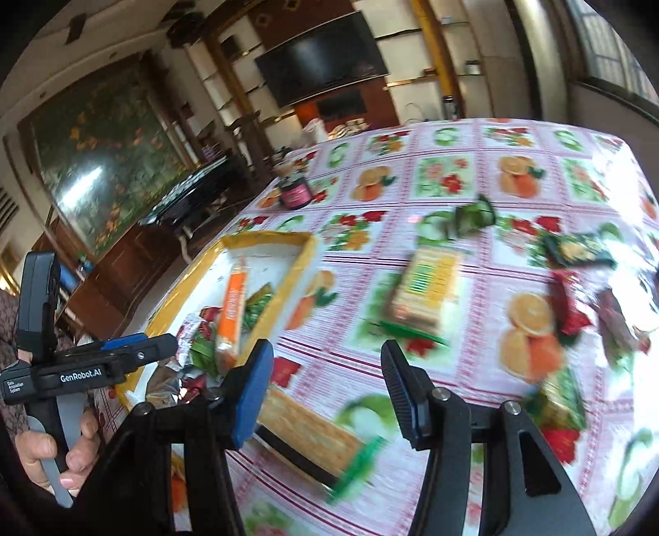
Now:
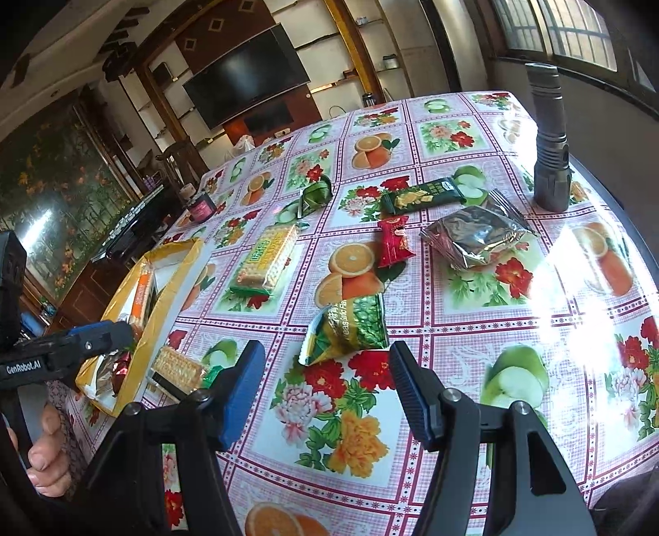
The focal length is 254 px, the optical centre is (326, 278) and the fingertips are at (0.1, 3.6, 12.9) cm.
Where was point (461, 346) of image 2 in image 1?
[618, 424]
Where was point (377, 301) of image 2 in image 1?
[571, 376]
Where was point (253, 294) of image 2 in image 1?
[415, 337]
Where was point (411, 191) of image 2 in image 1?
[570, 240]
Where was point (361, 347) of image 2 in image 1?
[564, 429]
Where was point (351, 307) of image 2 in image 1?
[559, 384]
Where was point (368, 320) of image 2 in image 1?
[571, 400]
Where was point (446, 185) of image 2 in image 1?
[598, 243]
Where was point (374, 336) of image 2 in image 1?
[578, 419]
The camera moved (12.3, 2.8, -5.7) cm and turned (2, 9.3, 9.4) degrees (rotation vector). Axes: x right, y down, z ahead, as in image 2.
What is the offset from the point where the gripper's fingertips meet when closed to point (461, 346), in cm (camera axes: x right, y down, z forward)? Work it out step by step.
Same point in image 1: (618, 424)
Lens distortion: too large to triangulate
Estimated depth ≈ 14.6 cm
Right of the camera ≈ 8.9 cm
Down from the camera ≈ 4.4 cm
Offset = (right, down, depth) - fingertips = (8.9, 4.4, 14.6) - (0.1, 3.6, 12.9) = (8.8, 0.8, 1.7) cm
Between the fingers? no
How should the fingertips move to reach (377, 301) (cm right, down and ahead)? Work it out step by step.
Same point in image 1: (571, 376)
Lens distortion: too large to triangulate
Estimated depth ≈ 17.8 cm
Right of the camera = (x - centre x) * depth / focal length = (377 - 326) * 17.8 / 254 = 3.6 cm
Down from the camera = (y - centre y) * depth / focal length = (301 - 278) * 17.8 / 254 = 1.6 cm
Offset = (right, down, depth) - fingertips = (3.6, 1.6, 17.8) - (0.1, 3.6, 12.9) = (3.5, -2.0, 4.9) cm
Between the fingers? no
